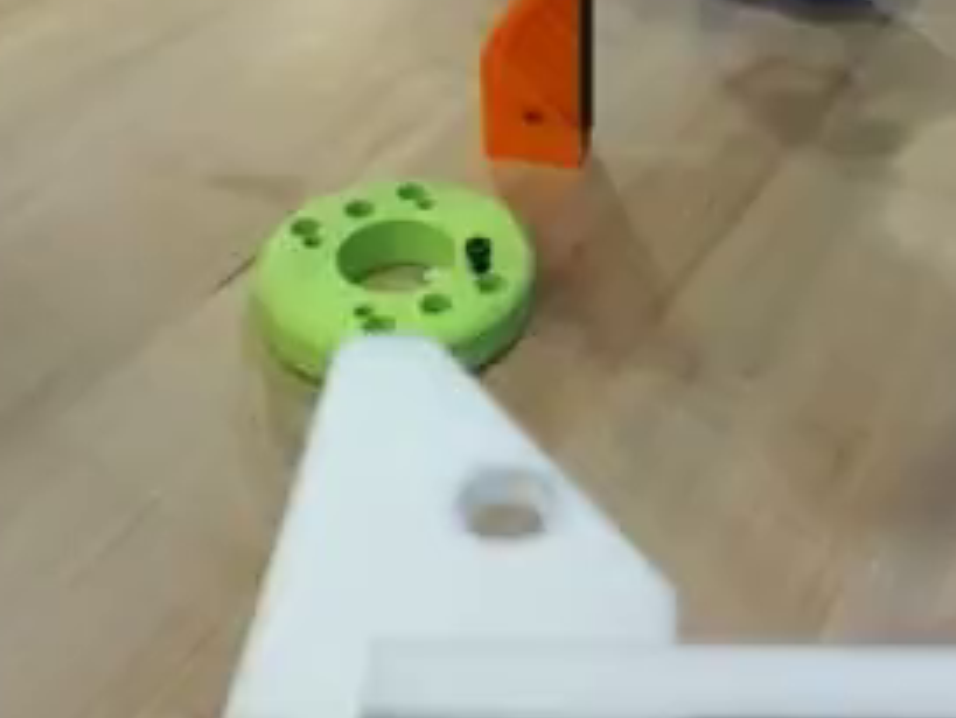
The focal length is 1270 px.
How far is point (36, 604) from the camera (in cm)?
32.6
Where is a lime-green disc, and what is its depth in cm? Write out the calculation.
Location: (400, 257)
Opposite edges: (253, 286), (532, 268)
Size in the image = √((532 - 253)² + (286 - 268)²) = 280 px
Physical size ≈ 8.7 cm
Distance from the camera = focal length · physical size / size in the image = 1270 · 8.7 / 280 = 39.5 cm
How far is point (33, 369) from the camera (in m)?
0.393
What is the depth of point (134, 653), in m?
0.316
